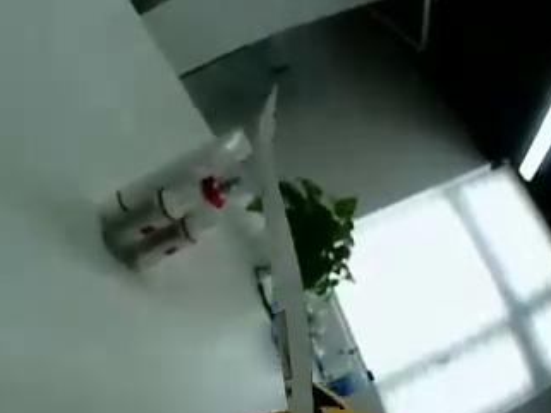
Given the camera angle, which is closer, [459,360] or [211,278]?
[211,278]

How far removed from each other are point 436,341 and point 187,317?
215.2cm

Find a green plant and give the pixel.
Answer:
(320, 230)

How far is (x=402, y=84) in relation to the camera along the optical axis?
3.080 metres

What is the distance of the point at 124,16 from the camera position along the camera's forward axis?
78.9cm

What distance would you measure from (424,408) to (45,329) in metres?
2.385

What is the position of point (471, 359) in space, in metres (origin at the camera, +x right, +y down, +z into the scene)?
(1.296, 0.996, 2.011)

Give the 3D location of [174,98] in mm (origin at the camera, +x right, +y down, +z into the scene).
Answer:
(-291, -312, 985)

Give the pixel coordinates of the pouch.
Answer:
(284, 281)

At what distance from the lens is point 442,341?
2.116 meters

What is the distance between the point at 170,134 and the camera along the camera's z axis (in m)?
0.810

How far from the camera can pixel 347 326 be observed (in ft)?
7.585

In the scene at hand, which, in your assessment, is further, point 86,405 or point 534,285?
point 534,285

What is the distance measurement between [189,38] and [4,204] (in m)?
2.820

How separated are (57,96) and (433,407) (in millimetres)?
2469

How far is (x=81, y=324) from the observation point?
0.889ft

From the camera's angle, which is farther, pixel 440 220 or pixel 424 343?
pixel 440 220

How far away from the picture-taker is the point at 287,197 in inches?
46.18

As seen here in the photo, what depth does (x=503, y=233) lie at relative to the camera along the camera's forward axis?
91.89 inches
